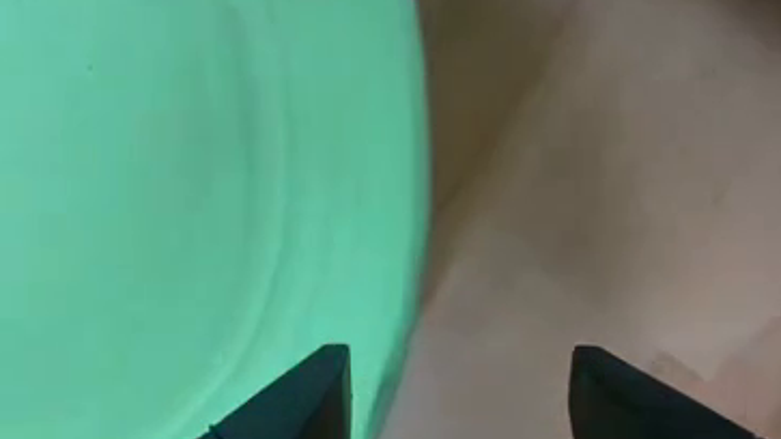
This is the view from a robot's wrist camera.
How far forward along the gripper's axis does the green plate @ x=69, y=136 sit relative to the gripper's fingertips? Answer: 52 millimeters from the fingertips.
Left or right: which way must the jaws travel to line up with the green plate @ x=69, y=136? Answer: Should be left.
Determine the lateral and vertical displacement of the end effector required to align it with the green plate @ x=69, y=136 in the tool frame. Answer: Go 82 millimeters to the left and 30 millimeters up.
